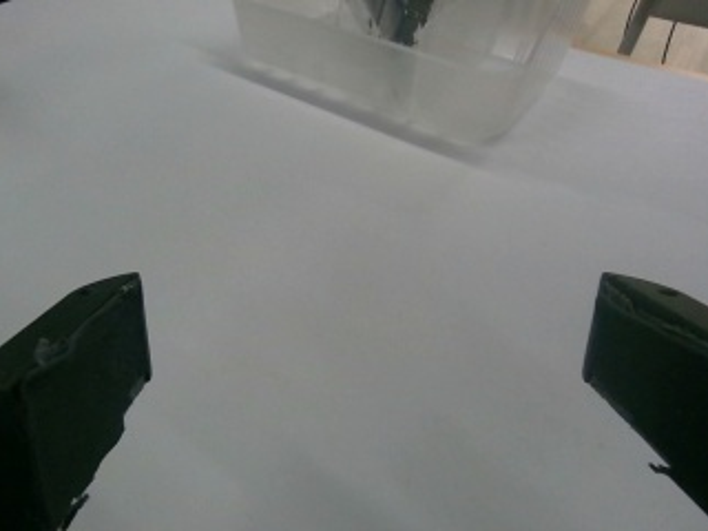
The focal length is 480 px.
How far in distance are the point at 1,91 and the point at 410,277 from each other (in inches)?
13.20

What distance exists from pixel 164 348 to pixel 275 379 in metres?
0.05

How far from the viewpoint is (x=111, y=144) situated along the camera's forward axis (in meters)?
0.30

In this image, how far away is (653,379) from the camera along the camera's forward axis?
79 millimetres

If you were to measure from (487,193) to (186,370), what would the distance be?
7.34 inches

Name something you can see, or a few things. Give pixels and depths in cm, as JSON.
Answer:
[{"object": "tub", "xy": [454, 85], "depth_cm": 27.7}]

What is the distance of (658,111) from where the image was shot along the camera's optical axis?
341 millimetres

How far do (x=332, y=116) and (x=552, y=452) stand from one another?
0.24 meters

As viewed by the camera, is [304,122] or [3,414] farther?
[304,122]

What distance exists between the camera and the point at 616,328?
0.283 ft

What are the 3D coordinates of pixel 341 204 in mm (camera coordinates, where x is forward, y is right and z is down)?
(268, -7, -34)

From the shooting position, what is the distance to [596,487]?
17.4 cm

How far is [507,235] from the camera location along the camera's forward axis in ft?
0.84

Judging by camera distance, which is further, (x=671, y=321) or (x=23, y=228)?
(x=23, y=228)

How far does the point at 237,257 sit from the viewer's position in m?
0.24

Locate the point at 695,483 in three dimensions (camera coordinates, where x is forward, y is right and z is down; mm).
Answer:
(73, 50, 32)

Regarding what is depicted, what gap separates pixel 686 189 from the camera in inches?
11.25

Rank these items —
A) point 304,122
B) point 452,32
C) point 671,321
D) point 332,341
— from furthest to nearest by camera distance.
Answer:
1. point 452,32
2. point 304,122
3. point 332,341
4. point 671,321
